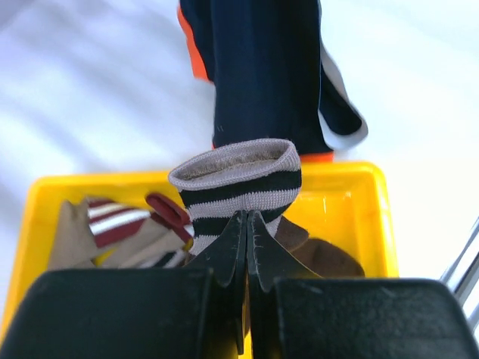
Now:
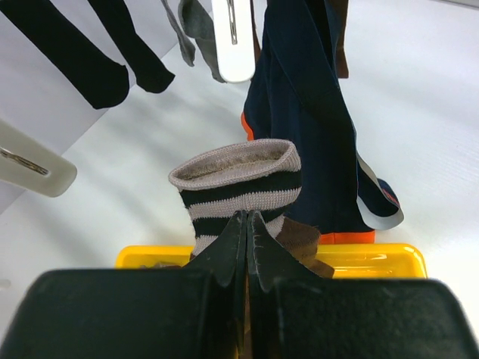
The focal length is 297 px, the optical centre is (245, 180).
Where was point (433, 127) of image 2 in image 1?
[401, 43]
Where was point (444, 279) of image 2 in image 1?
[400, 203]
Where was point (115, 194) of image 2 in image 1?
[30, 120]
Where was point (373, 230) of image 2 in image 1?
[333, 150]
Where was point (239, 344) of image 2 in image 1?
on the gripper
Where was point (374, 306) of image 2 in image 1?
on the gripper
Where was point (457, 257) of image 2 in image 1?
[414, 181]
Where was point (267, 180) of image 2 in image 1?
moved
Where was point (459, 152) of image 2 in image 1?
[425, 71]
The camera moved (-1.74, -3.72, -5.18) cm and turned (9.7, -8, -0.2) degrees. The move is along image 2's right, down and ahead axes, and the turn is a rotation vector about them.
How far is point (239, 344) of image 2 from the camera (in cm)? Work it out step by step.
In image 1: it moves with the camera, so can't triangulate
Estimated depth ~ 7.6 cm
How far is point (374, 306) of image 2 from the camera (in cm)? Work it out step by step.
In image 1: it moves with the camera, so can't triangulate
Estimated depth ~ 3.1 cm
